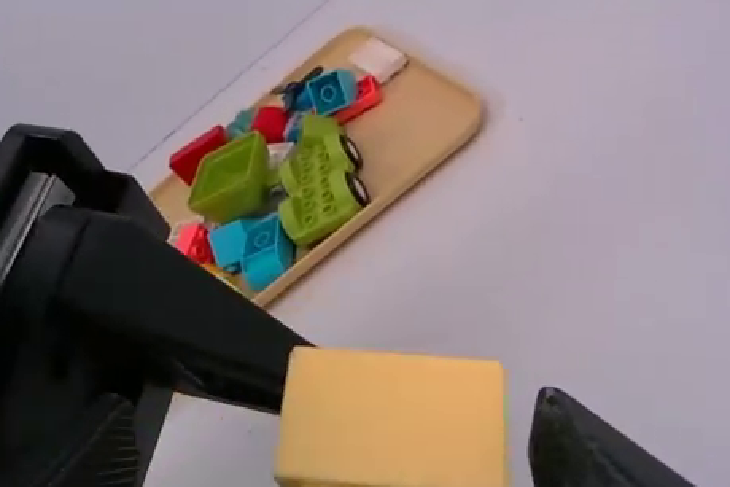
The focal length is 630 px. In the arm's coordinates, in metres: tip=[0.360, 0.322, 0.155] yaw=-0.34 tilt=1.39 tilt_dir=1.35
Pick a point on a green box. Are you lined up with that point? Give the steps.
Green box: at (232, 180)
Where the gripper would land, going straight down: (330, 427)
Gap right in the picture ~ -0.180 m
Gap up in the picture ~ 0.347 m
Picture right, in the arm's axes = (cos(yaw), sin(yaw)) = (cos(-0.34), sin(-0.34)) = (0.943, -0.333)
Picture up, in the arm's axes = (-sin(yaw), cos(yaw)) = (0.333, 0.943)
Move = gap right * picture right + gap up * picture up = -0.180 * (0.943, -0.333) + 0.347 * (0.333, 0.943) = (-0.054, 0.387) m
Goal = tip + move = (0.360, 0.322) + (-0.054, 0.387) = (0.306, 0.709) m
Length of the move = sqrt((-0.054)**2 + 0.387**2) = 0.391 m
Lined up (within 0.02 m)? 0.391 >= 0.02, so no
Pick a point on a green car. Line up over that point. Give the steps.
Green car: at (322, 190)
Where the gripper would land, going straight down: (330, 427)
Gap right in the picture ~ -0.107 m
Gap up in the picture ~ 0.303 m
Picture right, in the arm's axes = (cos(yaw), sin(yaw)) = (cos(-0.34), sin(-0.34)) = (0.943, -0.333)
Picture up, in the arm's axes = (-sin(yaw), cos(yaw)) = (0.333, 0.943)
Move = gap right * picture right + gap up * picture up = -0.107 * (0.943, -0.333) + 0.303 * (0.333, 0.943) = (0.000, 0.321) m
Goal = tip + move = (0.360, 0.322) + (0.000, 0.321) = (0.360, 0.643) m
Length of the move = sqrt(0.000**2 + 0.321**2) = 0.321 m
Already lined up (within 0.02 m)? 0.321 >= 0.02, so no
